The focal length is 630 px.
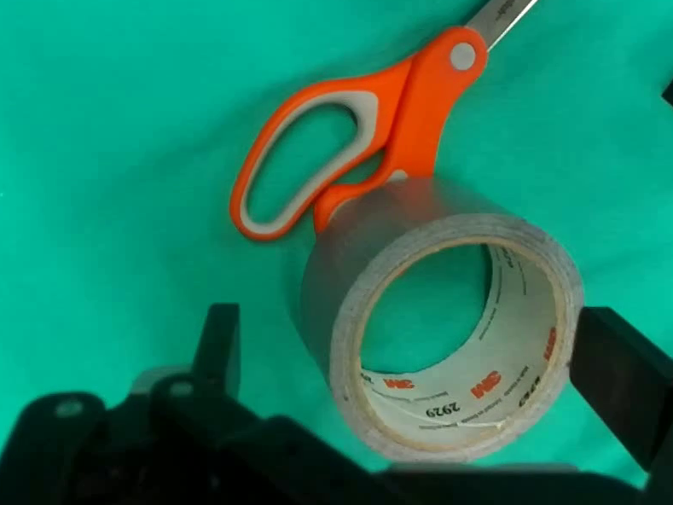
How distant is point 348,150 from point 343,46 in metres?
0.04

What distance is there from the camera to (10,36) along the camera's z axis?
21.9cm

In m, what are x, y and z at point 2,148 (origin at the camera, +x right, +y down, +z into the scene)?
(-0.126, -0.040, 0.228)

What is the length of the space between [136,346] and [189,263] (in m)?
0.04

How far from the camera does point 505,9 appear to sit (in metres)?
0.24

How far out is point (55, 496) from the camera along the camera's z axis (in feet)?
0.28

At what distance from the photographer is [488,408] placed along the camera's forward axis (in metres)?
0.24

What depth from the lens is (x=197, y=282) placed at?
0.834ft

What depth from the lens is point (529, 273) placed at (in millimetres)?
230

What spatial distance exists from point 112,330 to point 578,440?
0.729ft

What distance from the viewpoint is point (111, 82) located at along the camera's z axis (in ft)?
0.75

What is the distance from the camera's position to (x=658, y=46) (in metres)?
0.26

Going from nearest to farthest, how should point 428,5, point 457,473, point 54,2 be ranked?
point 457,473
point 54,2
point 428,5

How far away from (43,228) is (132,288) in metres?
0.04

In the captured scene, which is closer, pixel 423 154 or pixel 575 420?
pixel 423 154

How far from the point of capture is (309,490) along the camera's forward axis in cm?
8.3

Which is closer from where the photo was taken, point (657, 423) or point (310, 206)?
point (657, 423)

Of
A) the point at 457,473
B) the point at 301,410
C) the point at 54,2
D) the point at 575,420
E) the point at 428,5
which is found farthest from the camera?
the point at 575,420

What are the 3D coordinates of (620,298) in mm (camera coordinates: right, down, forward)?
(126, 21, 289)

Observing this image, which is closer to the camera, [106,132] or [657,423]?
[657,423]

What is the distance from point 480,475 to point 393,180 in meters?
0.16

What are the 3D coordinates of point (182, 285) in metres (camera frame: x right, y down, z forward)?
(-0.064, 0.013, 0.253)
